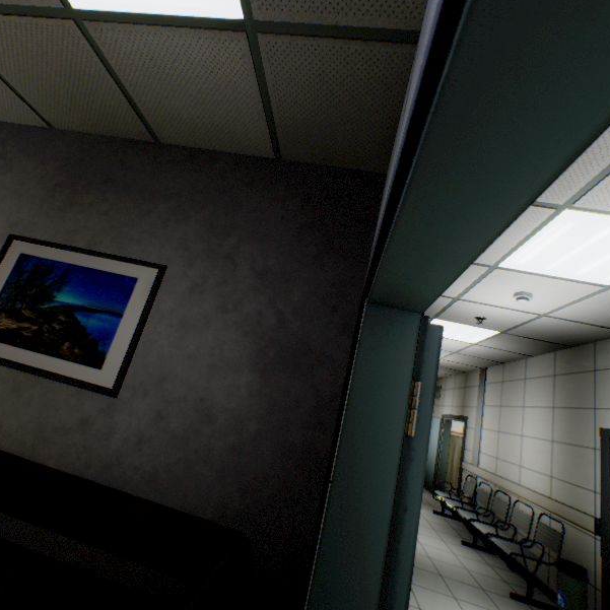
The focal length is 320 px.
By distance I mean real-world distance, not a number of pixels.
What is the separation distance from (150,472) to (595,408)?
5.17m

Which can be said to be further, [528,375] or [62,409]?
[528,375]

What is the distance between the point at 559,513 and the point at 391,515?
16.5 ft

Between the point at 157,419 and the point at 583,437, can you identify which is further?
the point at 583,437

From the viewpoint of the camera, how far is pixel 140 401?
1973mm

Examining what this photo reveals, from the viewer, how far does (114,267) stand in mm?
2246

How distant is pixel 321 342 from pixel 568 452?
15.3 ft

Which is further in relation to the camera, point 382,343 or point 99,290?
point 99,290

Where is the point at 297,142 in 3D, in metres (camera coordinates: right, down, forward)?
(-0.05, -1.11, 2.21)

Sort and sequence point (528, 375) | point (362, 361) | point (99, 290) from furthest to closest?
point (528, 375), point (99, 290), point (362, 361)

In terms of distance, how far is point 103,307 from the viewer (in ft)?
7.10

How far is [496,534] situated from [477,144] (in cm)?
614

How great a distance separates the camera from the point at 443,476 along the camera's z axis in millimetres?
9147

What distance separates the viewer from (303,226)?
223 cm

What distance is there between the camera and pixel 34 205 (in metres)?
2.47

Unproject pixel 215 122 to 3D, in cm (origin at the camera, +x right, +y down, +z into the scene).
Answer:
(-62, -126, 220)

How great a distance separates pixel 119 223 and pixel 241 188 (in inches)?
36.9

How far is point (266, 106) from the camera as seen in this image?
2.00 metres

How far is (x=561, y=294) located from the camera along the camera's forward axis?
3396 millimetres

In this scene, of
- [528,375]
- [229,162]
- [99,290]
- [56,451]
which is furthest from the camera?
[528,375]

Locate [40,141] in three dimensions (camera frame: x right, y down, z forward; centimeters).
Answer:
(-223, -137, 266)

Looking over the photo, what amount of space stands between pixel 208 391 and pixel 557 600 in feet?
15.3

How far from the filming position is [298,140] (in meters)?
2.19
